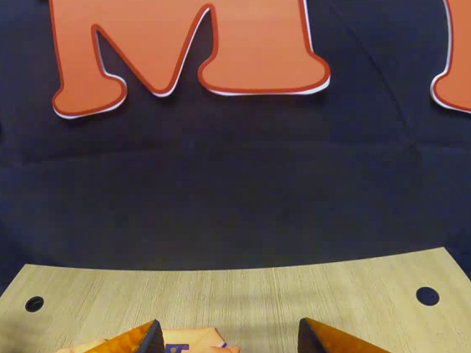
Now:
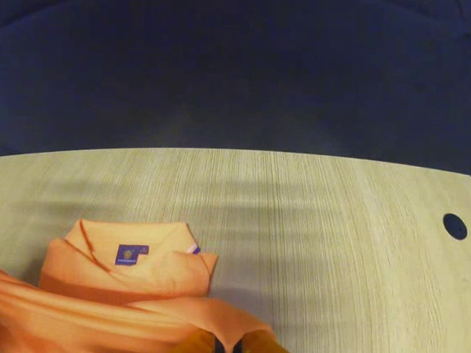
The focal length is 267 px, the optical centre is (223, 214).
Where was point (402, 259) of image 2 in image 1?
[380, 332]
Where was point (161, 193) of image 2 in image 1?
[192, 305]
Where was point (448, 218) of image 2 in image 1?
[420, 291]
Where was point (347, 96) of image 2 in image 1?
[322, 221]
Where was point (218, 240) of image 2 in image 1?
[238, 337]
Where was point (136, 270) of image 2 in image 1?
out of view
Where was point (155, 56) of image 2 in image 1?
[180, 207]
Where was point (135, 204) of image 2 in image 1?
[173, 315]
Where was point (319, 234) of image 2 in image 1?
hidden
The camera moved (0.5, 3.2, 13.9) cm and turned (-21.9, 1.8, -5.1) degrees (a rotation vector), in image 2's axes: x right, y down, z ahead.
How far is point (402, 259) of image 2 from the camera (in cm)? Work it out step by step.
Same point in image 1: (380, 332)
Lens distortion: too large to triangulate
Estimated depth: about 29.3 cm
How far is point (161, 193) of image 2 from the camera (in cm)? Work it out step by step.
Same point in image 1: (192, 305)
Lens distortion: too large to triangulate
Estimated depth: about 37.3 cm
